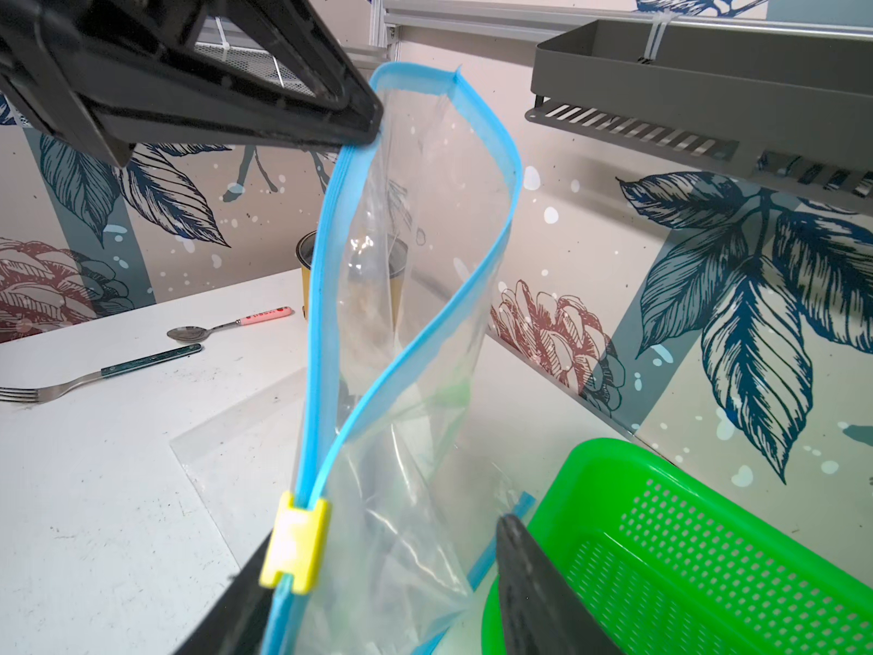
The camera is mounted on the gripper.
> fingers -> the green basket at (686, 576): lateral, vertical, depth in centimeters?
Right: 27 centimeters, down: 27 centimeters, forward: 15 centimeters.
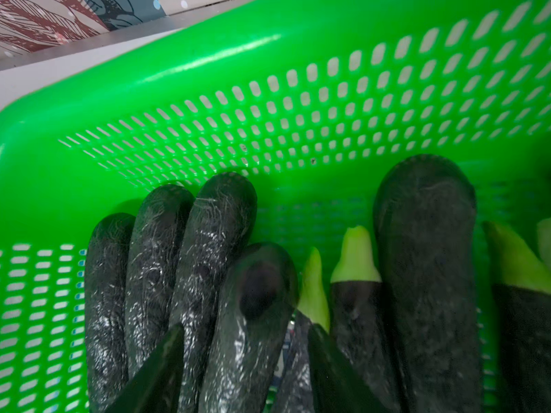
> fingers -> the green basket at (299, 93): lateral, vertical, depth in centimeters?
Right: 2 centimeters, up: 8 centimeters, forward: 4 centimeters.
